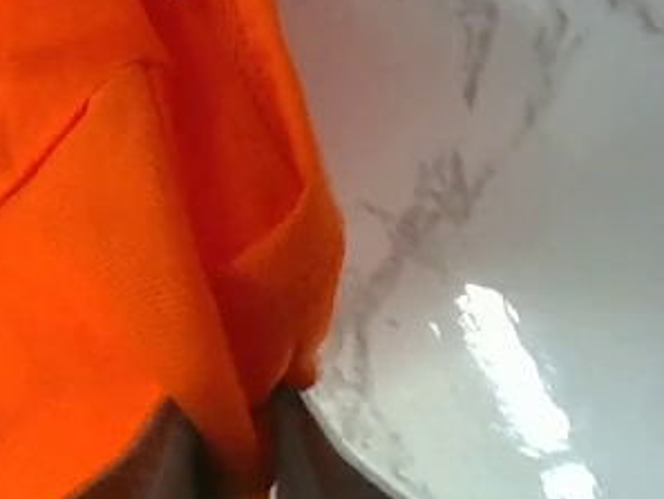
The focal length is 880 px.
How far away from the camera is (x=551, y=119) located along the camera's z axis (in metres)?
0.162

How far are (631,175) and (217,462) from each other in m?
0.088

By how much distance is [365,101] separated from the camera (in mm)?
176

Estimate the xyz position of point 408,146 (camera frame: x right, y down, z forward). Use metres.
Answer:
(0.015, -0.020, 0.175)

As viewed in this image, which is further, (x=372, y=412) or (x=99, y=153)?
(x=372, y=412)

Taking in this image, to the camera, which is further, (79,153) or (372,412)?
(372,412)

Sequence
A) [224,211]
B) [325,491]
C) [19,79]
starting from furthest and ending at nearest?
[19,79]
[224,211]
[325,491]

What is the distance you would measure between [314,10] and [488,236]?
0.056m

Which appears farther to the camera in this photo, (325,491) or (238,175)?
(238,175)

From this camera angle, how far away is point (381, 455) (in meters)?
0.199

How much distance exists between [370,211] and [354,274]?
0.015m

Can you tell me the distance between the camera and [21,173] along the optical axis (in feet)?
0.610

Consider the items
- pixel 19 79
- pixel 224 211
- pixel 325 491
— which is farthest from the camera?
pixel 19 79

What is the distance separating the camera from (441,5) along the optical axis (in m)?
0.164

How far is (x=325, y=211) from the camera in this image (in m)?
0.158

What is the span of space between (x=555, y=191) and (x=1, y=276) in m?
0.124

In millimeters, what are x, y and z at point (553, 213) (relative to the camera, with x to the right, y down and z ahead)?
(41, -7, 167)

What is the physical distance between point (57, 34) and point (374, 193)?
0.241 ft

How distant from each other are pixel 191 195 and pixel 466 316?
61 millimetres

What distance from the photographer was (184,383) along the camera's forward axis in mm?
136

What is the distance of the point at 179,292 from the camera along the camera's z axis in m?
0.146

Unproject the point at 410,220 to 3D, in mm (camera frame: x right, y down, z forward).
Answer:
(15, -6, 179)

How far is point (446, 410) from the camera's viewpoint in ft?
0.618
